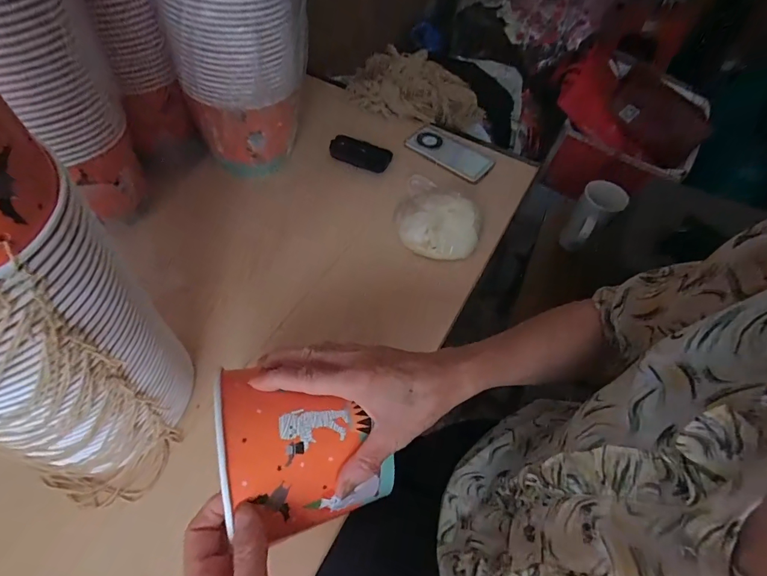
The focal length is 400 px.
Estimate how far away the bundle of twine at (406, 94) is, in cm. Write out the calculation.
Opposite edges: (344, 82), (481, 109)
True span: about 29.2 cm
Span in pixels = sqrt((481 - 344)^2 + (109 - 82)^2) = 140 px
Distance from the camera = focal length * true span / span in pixels = 400 * 29.2 / 140 = 83.4 cm
